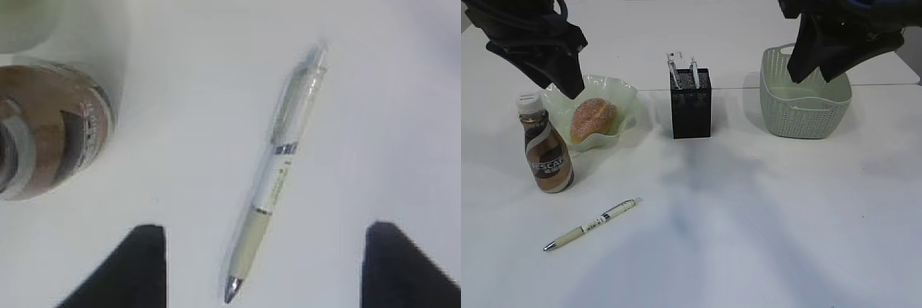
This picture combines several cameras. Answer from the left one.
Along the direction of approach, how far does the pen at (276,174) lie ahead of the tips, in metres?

0.197 metres.

